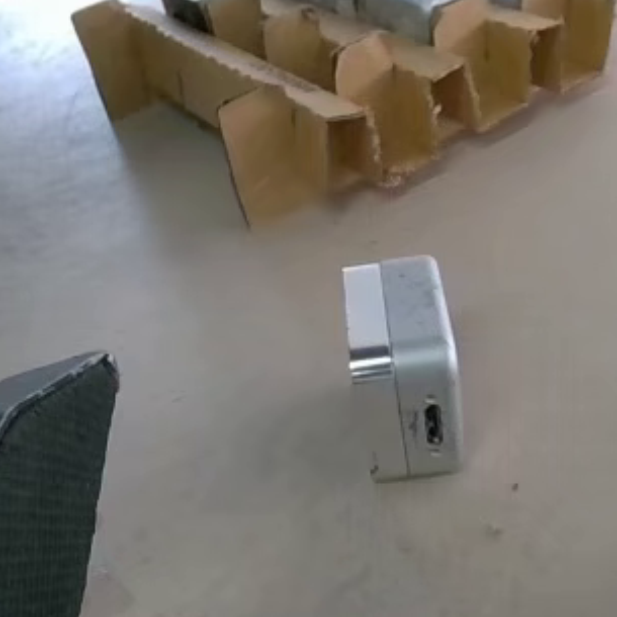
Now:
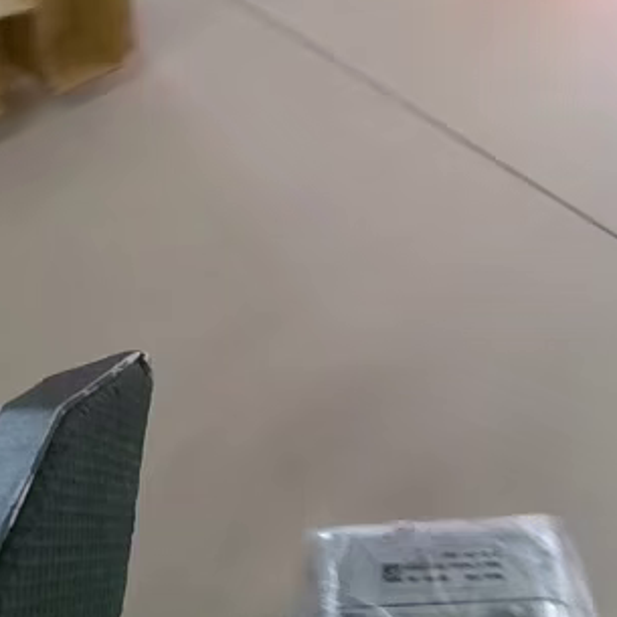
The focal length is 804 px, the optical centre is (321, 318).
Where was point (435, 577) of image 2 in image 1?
out of view
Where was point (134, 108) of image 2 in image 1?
[614, 99]
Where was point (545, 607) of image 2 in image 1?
out of view
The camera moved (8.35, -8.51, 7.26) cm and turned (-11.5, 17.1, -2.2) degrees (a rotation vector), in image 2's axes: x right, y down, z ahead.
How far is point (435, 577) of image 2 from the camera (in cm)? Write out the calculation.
Match in image 1: out of view, so can't triangulate
Depth ~ 12.8 cm
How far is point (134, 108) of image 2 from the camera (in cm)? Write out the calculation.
Match in image 1: (614, 99)
Lens distortion: small
Corrected for the turn = (614, 99) rotated by (11.5, -17.1, 2.2) degrees = (384, -60)
Shift in x = 384 - 134 = 250 px
Pixels from centre = 384 - 321 = 63 px
Depth = (focal length * move right - pixels from centre * move ahead) / shift = (804 * 8.35 - 63 * 7.26) / 250 = (6713.4 - 457.38) / 250 = 6256.02 / 250 = 25.0 cm
